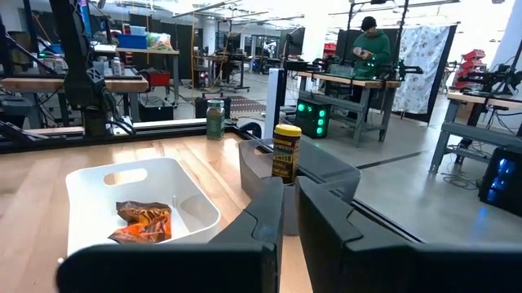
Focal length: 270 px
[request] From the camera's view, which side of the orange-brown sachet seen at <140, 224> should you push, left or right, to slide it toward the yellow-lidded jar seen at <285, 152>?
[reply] Left
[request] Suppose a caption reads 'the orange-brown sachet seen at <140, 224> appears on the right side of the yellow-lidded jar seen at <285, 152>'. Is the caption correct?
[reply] No
